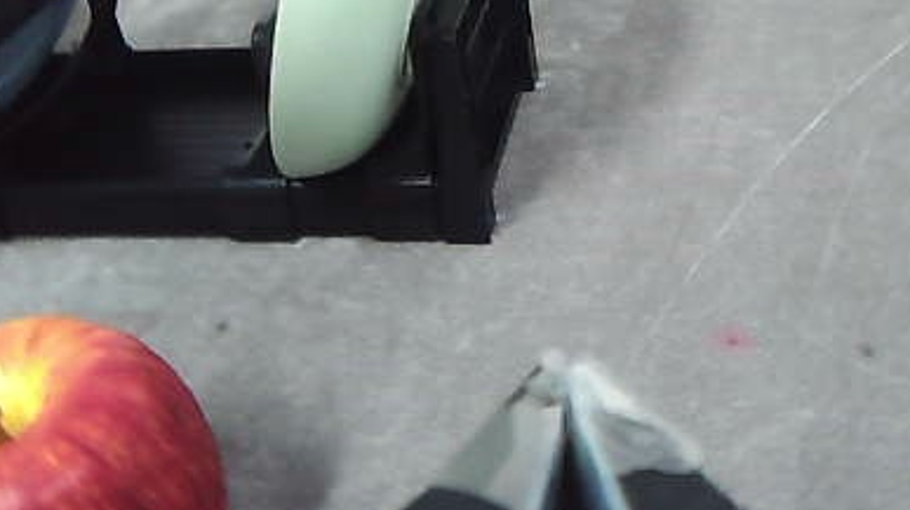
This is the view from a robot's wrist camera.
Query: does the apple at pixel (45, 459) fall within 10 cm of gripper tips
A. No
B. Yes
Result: A.
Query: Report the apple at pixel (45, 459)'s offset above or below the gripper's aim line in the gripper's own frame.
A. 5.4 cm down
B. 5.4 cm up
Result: A.
